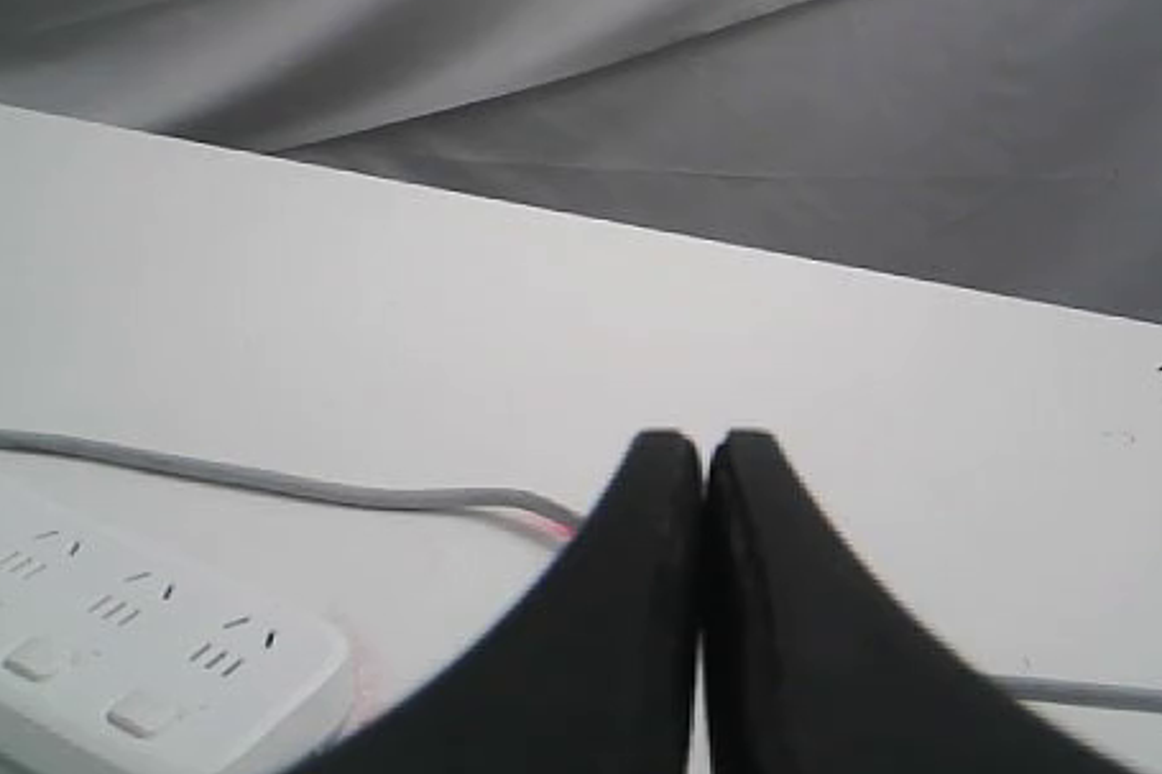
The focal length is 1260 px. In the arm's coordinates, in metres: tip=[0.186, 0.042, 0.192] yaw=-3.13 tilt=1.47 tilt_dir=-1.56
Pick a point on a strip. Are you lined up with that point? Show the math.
Strip: pixel (77, 645)
Where the gripper would land if it went straight down: below the image
Gap right in the image ≈ -0.169 m
Gap up in the image ≈ 0.191 m
Image right, in the arm's axes = (cos(yaw), sin(yaw)) = (cos(-3.13), sin(-3.13)) = (-1.000, -0.012)
Image up, in the arm's axes = (-sin(yaw), cos(yaw)) = (0.012, -1.000)
Move = gap right × image right + gap up × image up = -0.169 × (-1.000, -0.012) + 0.191 × (0.012, -1.000) = (0.171, -0.189) m
Target = tip + move = (0.186, 0.042) + (0.171, -0.189) = (0.357, -0.147) m
Length of the move = √(0.171² + (-0.189)²) = 0.255 m
Lined up (within 0.02 m)? 0.255 ≥ 0.02, so no
